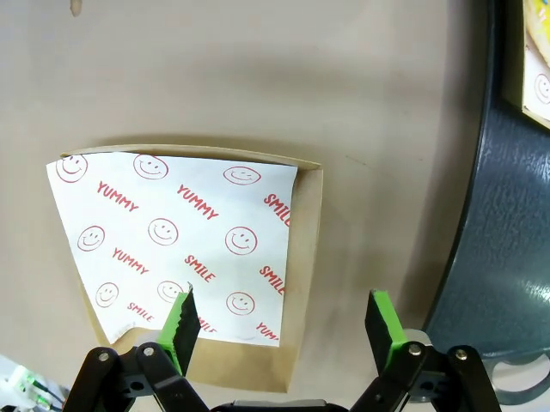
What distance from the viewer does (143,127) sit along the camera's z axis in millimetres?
149

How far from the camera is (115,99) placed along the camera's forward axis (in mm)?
144

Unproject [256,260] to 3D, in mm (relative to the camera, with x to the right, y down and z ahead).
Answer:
(-12, 25, 165)

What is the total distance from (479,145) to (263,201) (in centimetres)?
10.5

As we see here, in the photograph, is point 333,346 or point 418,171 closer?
point 418,171

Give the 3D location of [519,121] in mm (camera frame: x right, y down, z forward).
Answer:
(135, -51, 132)

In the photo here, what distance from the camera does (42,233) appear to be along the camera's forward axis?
0.175 metres

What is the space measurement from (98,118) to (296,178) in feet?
0.373

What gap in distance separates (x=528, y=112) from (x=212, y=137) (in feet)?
0.501

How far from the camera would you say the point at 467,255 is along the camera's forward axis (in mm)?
162

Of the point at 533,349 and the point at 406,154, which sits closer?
the point at 406,154

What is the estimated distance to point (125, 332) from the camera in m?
0.186

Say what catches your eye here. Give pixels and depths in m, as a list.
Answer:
- empty lined box (190, 249): 0.163 m
- large dark tray (507, 215): 0.152 m

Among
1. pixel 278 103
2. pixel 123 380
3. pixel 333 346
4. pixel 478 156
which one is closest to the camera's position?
pixel 123 380

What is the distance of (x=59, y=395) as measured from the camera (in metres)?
0.444

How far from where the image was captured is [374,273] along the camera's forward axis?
17.3 cm

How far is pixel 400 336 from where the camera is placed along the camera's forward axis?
0.098 metres

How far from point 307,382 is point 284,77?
20.2 cm
